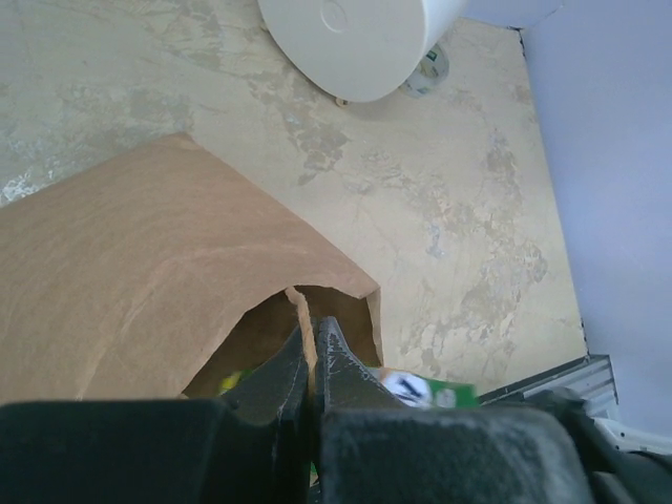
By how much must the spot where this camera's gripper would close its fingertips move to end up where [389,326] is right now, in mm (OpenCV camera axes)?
(79, 80, 460)

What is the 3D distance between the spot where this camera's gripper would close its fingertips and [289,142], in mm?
472

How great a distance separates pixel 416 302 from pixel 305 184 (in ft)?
0.819

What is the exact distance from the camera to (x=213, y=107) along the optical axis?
533 millimetres

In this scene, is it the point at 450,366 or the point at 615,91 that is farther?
the point at 615,91

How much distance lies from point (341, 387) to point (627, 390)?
37.45 inches

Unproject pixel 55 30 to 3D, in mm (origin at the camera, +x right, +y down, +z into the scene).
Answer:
(-326, -256, 460)

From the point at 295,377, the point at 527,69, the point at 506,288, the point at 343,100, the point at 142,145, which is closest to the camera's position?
the point at 295,377

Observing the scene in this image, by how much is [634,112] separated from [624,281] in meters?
0.318

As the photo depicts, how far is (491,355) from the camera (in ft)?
2.285

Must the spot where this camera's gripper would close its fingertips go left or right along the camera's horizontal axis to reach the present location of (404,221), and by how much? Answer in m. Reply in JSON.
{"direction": "right", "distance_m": 0.109}

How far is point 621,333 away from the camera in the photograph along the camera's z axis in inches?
31.65

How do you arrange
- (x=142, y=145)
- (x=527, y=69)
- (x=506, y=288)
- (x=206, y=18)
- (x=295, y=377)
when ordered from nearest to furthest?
(x=295, y=377)
(x=142, y=145)
(x=206, y=18)
(x=506, y=288)
(x=527, y=69)

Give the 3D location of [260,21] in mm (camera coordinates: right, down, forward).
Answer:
(-116, -339, 586)

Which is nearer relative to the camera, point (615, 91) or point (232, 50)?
point (232, 50)

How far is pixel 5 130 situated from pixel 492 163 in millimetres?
731

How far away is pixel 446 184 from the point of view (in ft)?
2.320

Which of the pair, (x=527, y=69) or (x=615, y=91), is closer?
(x=615, y=91)

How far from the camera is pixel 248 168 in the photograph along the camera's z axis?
0.543m

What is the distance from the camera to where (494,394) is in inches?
26.91

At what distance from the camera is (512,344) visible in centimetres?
72.5

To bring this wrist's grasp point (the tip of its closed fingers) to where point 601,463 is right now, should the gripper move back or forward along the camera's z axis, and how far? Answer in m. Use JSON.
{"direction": "forward", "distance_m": 0.048}

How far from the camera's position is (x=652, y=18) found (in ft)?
2.340

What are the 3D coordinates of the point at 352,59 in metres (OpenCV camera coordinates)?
(0.014, -0.250, 0.517)

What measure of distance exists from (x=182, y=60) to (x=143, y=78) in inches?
2.25

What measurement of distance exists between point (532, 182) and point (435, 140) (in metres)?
0.256

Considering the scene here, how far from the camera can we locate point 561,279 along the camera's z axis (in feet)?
2.682
